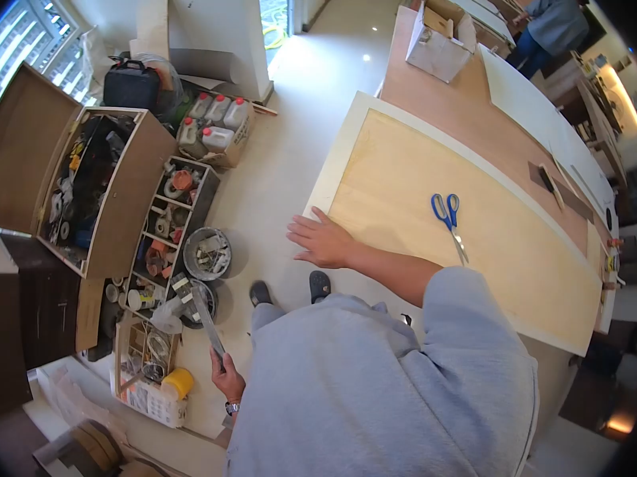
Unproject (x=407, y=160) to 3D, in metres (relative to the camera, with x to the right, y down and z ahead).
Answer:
(0.234, -0.205, 0.590)

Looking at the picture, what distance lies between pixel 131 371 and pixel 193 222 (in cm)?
107.9

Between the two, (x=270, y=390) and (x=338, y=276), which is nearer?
(x=270, y=390)

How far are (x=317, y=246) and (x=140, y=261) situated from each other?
1.123 m

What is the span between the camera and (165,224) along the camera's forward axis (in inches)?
45.36

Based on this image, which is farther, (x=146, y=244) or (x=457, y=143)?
(x=146, y=244)

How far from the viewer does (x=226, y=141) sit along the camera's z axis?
1144 mm

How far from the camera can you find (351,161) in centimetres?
58.1

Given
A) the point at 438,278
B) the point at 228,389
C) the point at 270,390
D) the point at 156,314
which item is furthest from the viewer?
the point at 156,314

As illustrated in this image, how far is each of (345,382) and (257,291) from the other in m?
1.090

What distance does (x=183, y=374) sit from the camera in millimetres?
1144

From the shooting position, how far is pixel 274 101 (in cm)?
143.2

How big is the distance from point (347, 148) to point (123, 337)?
175.2cm

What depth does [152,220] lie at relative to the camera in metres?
1.106

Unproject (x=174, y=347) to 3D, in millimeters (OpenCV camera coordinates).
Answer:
(-851, 649, 1168)

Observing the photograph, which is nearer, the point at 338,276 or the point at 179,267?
the point at 179,267

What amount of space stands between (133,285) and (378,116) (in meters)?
1.396

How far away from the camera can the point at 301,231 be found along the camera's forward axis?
53.4 cm

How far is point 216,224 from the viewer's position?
135.1 centimetres

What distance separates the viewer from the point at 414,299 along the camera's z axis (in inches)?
16.49

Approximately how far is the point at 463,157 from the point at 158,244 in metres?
1.391

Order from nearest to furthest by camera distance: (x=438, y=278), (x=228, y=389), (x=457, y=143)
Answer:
(x=438, y=278) → (x=228, y=389) → (x=457, y=143)

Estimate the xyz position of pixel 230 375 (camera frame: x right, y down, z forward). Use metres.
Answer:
(-0.196, 0.312, 0.467)
